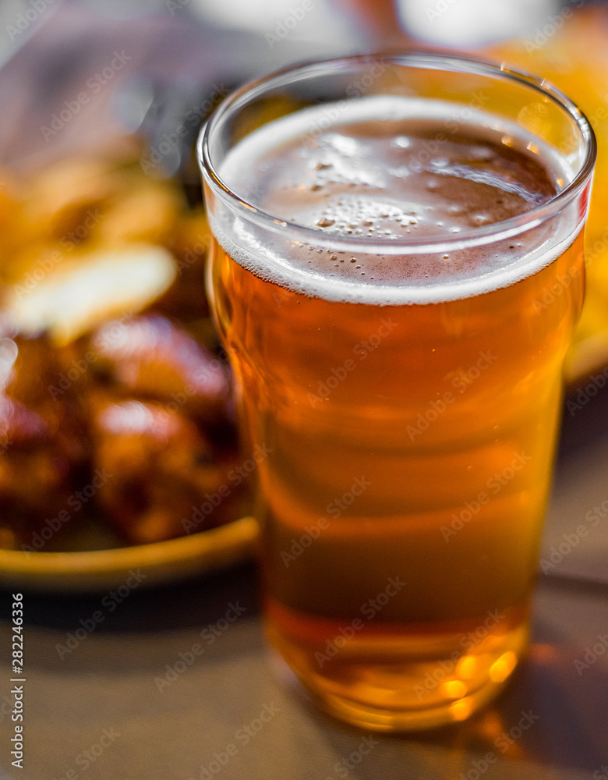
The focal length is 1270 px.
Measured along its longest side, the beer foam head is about 3.1 inches.
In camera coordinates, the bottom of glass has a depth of 12.3 inches.
